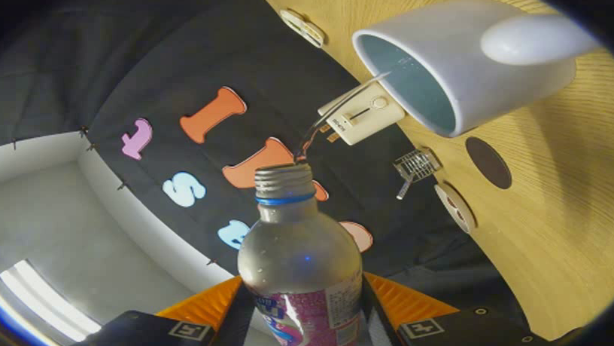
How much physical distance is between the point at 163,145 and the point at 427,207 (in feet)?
4.198

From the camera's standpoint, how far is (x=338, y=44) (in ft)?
1.480

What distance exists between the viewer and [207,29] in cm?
72.3

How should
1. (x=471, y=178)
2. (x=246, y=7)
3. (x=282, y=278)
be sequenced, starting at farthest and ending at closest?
1. (x=246, y=7)
2. (x=471, y=178)
3. (x=282, y=278)

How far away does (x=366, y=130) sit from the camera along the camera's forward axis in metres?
0.540

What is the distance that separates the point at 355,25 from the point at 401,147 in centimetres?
72.7

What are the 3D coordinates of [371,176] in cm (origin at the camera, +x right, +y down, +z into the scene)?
(27.1, 1.6, 101.6)

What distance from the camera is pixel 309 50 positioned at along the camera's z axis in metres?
0.767

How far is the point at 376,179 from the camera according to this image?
1.023 meters

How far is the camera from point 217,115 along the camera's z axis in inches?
35.14

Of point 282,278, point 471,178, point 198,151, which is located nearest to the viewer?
point 282,278

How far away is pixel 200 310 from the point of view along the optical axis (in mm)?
86

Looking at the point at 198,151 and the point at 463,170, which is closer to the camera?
the point at 463,170

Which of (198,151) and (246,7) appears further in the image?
(198,151)

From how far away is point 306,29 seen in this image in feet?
1.503

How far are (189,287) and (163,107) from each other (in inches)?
58.60

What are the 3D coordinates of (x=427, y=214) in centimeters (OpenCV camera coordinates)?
(61.0, 23.0, 113.0)

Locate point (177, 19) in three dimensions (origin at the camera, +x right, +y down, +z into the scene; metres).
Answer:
(-0.495, -0.709, 0.689)

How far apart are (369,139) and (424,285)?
38.25 inches

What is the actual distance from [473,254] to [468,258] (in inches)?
1.53

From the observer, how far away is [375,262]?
1.274 metres

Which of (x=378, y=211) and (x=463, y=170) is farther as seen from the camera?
(x=378, y=211)

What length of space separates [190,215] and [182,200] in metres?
0.105
